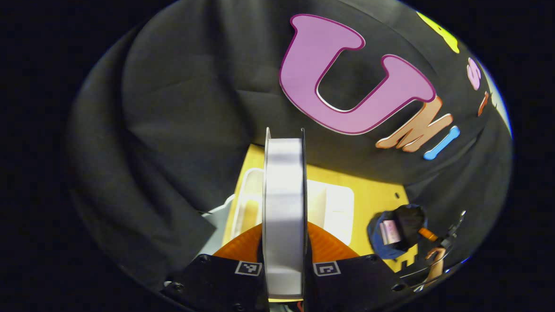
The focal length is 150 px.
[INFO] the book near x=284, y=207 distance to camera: 9.5cm
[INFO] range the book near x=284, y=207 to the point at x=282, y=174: 2.7cm
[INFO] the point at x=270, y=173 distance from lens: 10.8cm
